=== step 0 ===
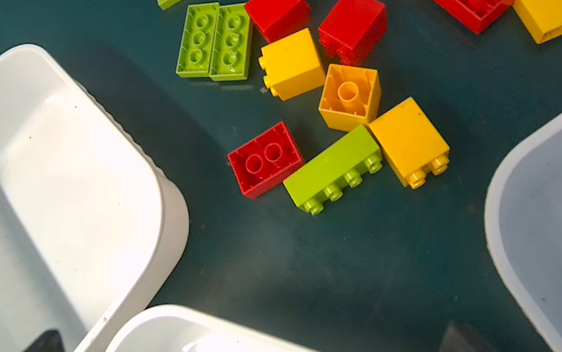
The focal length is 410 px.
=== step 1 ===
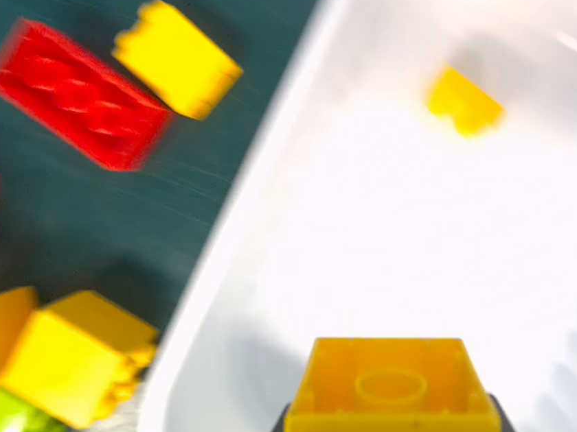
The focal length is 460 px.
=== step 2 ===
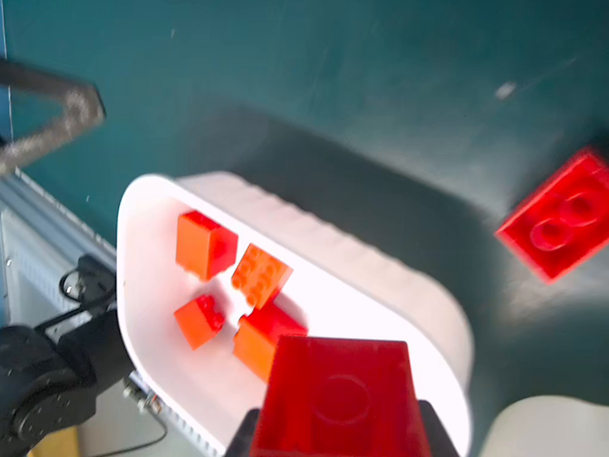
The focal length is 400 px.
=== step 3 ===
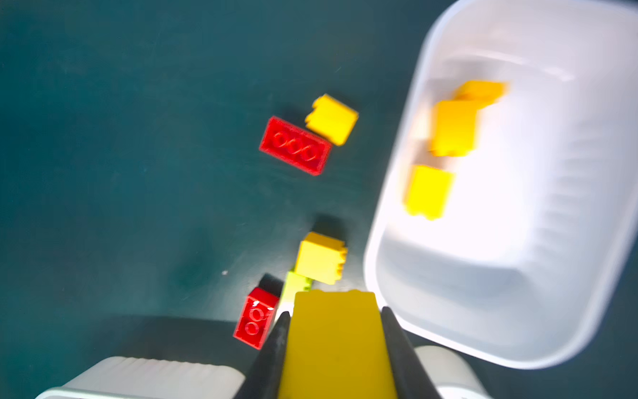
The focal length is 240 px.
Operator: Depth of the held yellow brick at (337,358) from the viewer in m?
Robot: 0.068m
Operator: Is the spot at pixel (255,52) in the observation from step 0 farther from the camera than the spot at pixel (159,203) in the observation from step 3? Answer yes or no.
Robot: yes
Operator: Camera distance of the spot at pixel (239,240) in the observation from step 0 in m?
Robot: 0.313m
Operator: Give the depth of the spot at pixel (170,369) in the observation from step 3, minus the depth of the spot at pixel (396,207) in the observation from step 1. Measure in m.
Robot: 0.084m
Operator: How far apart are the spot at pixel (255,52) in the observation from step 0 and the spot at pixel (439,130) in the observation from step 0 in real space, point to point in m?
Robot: 0.155m
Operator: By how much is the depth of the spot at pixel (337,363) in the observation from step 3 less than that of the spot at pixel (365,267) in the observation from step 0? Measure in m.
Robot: 0.219m
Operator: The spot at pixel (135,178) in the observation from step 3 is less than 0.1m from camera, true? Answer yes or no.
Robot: no
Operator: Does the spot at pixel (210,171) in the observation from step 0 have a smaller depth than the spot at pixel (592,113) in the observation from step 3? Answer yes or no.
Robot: no
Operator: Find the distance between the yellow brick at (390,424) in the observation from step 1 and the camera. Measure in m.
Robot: 0.066m
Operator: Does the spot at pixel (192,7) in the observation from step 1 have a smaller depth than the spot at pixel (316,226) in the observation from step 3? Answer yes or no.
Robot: yes
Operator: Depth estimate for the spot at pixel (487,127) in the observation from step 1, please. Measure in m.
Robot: 0.188m
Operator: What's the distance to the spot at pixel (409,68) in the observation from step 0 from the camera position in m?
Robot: 0.303m
